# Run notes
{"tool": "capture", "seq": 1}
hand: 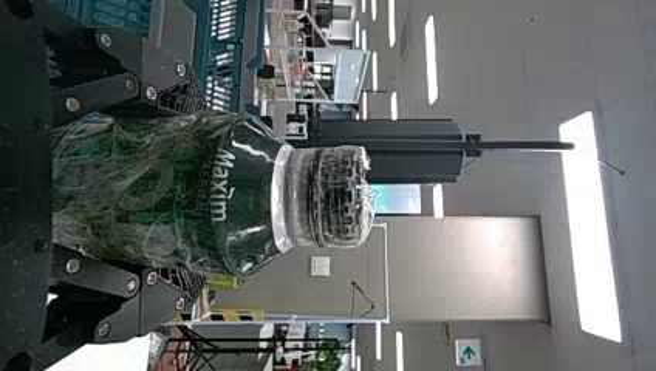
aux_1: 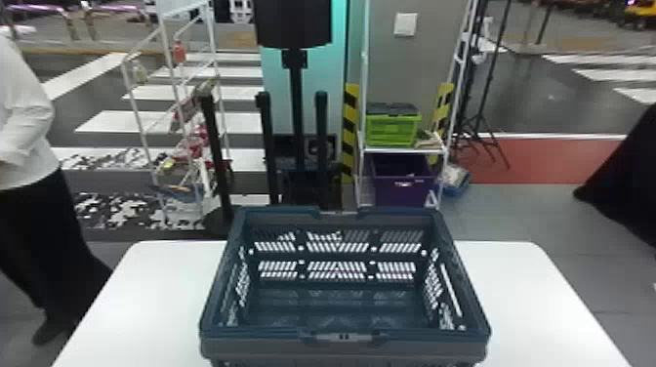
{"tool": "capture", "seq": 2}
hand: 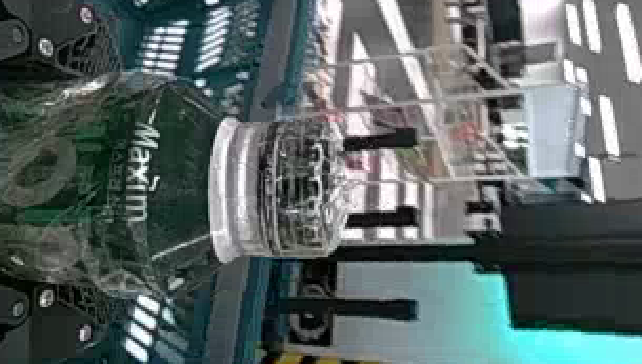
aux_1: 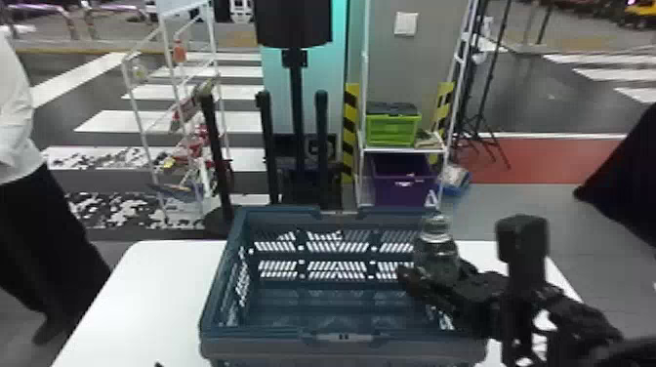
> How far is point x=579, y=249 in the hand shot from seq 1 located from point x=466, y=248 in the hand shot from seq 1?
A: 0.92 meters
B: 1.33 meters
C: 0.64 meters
C
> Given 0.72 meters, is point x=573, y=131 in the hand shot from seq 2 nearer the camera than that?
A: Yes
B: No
B
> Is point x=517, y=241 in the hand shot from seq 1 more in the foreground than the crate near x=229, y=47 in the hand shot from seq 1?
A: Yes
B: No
B
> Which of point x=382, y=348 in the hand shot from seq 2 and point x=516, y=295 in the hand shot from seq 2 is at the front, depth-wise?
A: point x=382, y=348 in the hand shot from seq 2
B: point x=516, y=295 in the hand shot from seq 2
B
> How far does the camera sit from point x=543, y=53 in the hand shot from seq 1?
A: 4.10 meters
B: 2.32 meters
B
